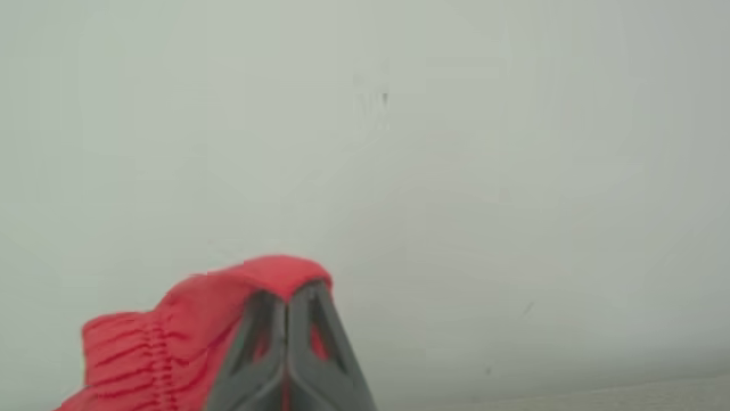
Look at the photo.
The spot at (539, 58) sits 471 millimeters from the camera.
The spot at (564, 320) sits 611 millimeters from the camera.
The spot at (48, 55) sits 390 millimeters from the camera.
